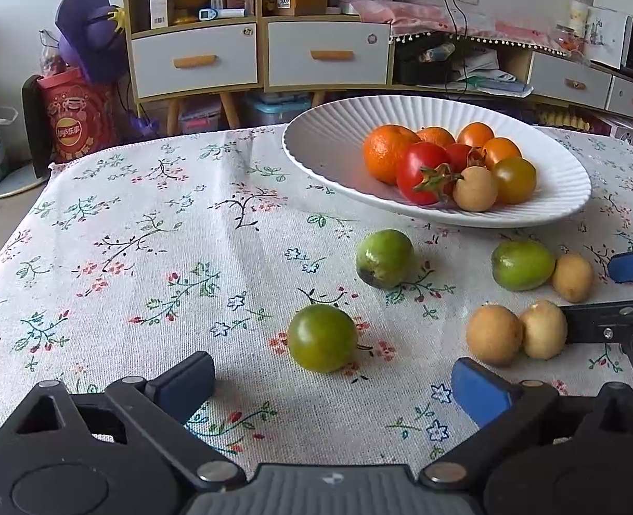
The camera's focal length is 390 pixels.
Which is at a greater distance from the camera, the spot at pixel 465,364 or the spot at pixel 194,172?
the spot at pixel 194,172
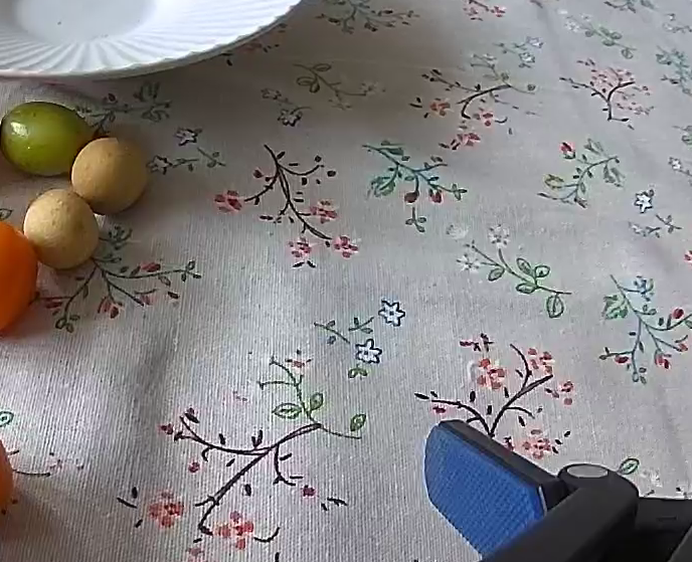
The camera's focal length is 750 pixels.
Which is at a greater distance from the camera, the spot at pixel 74,436 or the spot at pixel 214,241?
the spot at pixel 214,241
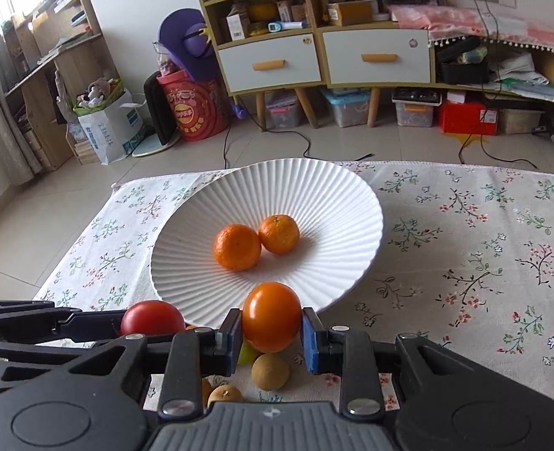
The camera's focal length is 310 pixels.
Which is at a greater distance from the camera, the spot at pixel 6,312 or the spot at pixel 56,85?
the spot at pixel 56,85
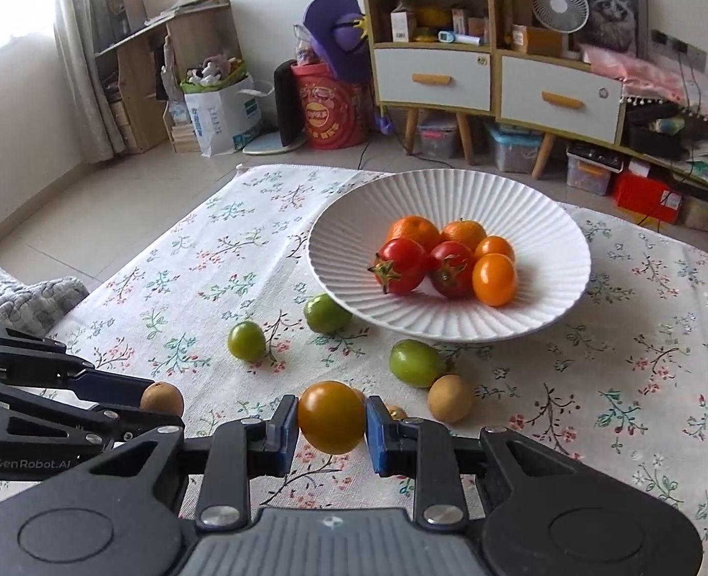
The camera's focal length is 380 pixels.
Which is at a greater distance from the camera, the spot at pixel 152,326 or the spot at pixel 515,440?
the spot at pixel 152,326
